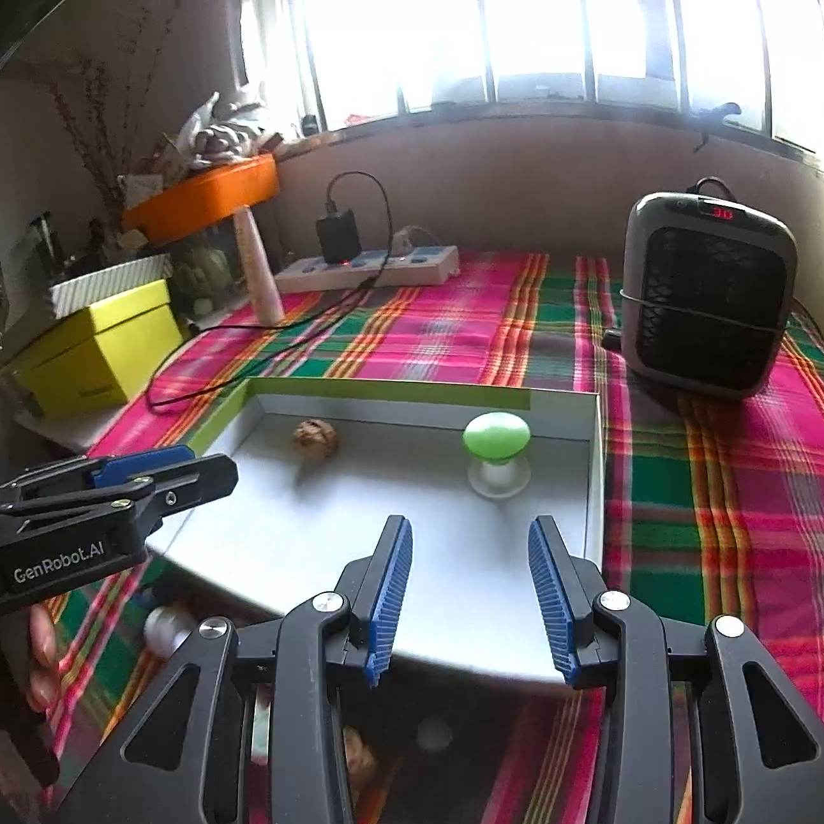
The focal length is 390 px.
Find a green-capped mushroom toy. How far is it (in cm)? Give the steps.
Position in the image: (495, 439)
Opposite edges: (497, 412), (497, 499)
Size in the image = 499 - 412 = 87 px
Real size ≈ 4.5 cm
Depth = focal length × real size / size in the image = 390 × 4.5 / 87 = 20.2 cm
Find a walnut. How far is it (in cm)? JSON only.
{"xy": [314, 436], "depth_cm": 21.7}
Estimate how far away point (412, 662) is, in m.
0.12
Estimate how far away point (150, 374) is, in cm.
37.4
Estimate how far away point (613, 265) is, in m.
0.44
